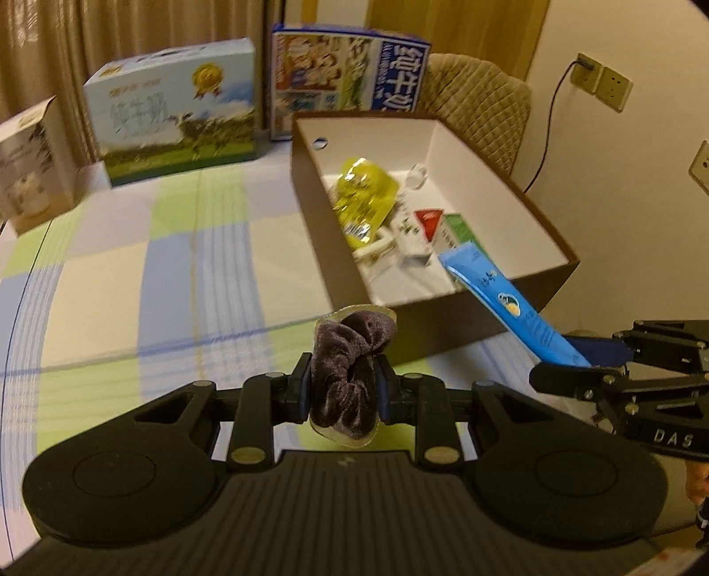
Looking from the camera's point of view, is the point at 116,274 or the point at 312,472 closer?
the point at 312,472

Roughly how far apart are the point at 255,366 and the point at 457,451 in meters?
0.28

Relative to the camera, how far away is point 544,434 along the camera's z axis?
0.06 meters

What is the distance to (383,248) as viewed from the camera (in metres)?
0.40

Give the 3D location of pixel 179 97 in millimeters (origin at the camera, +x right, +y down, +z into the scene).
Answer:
(-253, -279, 397)

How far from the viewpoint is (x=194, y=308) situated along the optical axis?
341mm

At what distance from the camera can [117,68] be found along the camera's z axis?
0.34 meters

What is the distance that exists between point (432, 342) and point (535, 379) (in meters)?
0.14

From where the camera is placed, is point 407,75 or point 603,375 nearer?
point 603,375

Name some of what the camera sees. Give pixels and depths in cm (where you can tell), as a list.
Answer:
- tube (510,306): 18.4 cm
- dark purple velvet scrunchie (348,377): 13.1 cm
- checked tablecloth (177,275): 36.6 cm
- small white box (31,164)
- open brown cardboard box (443,319): 27.0 cm

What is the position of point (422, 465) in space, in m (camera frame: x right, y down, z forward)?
(0.015, 0.037, 0.059)

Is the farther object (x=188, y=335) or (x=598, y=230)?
(x=598, y=230)

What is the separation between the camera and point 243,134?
0.49 meters

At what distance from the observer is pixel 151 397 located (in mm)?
269

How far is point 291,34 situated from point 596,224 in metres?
0.79

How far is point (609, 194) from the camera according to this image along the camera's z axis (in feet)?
1.92

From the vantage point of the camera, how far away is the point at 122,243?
1.262 ft

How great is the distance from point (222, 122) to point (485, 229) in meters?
0.44
